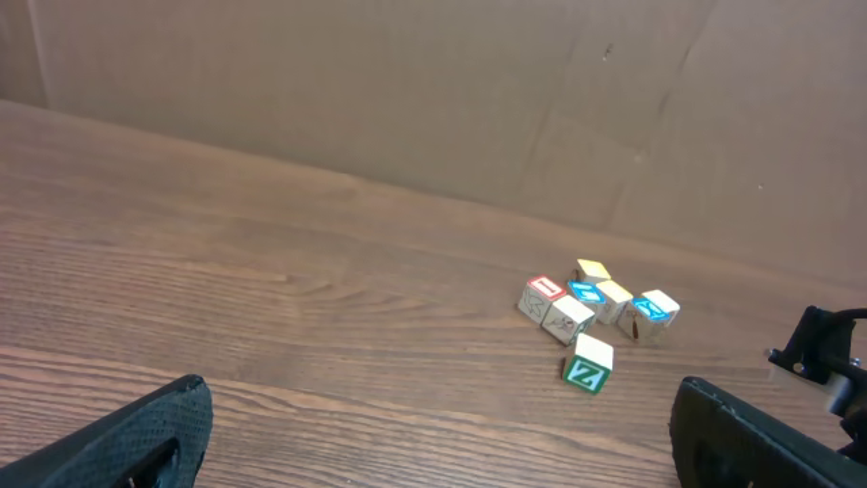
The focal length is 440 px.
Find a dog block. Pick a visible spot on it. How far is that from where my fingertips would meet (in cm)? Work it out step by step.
Where the fingertips would meet: pixel (430, 401), depth ~ 9.5 cm
Dog block: pixel (588, 368), depth ~ 34.7 cm
Ahead = object depth - fingertip depth = 34.7 - 9.5 = 25.2 cm
Right of the fingertips ~ 12.2 cm
Down from the fingertips ~ 6.3 cm
Distance = sqrt(ahead**2 + right**2 + down**2) = sqrt(25.2**2 + 12.2**2 + 6.3**2) = 28.7 cm
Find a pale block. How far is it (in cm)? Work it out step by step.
Position in the image: (566, 320)
Edges: (554, 336), (580, 302)
Size in pixels = sqrt((580 - 554)**2 + (336 - 302)**2) = 43 px
Actual size ~ 4.0 cm
Distance = focal length * actual size / size in pixels = 440 * 4.0 / 43 = 40.9 cm
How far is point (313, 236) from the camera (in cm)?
45.2
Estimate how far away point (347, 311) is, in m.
0.369
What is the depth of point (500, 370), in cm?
35.3
